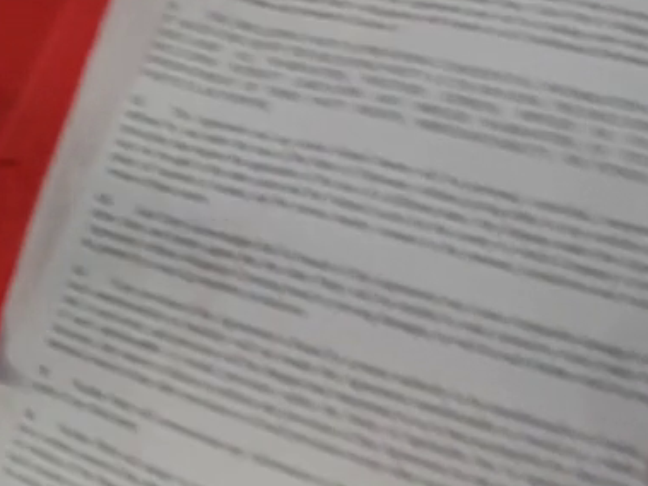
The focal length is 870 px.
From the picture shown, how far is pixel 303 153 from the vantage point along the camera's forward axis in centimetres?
24.1

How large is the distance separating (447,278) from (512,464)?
49 mm

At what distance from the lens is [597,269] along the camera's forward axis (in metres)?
0.208

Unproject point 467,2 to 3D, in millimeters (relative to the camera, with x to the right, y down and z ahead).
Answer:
(40, -67, 236)

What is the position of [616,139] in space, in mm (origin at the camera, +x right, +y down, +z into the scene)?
(74, -26, 213)

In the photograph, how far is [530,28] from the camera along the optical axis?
0.747 ft

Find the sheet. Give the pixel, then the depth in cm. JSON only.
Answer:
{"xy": [423, 255], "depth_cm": 22.3}

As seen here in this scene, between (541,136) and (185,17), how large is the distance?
0.384 feet

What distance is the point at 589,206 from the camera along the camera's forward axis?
21.2cm

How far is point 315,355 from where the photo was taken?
22.6 centimetres

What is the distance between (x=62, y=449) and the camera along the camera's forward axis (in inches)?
9.52

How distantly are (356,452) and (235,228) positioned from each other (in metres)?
0.070

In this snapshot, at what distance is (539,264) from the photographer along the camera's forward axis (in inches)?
8.40

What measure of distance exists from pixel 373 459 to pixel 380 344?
0.095 feet

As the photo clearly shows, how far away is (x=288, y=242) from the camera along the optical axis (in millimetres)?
236
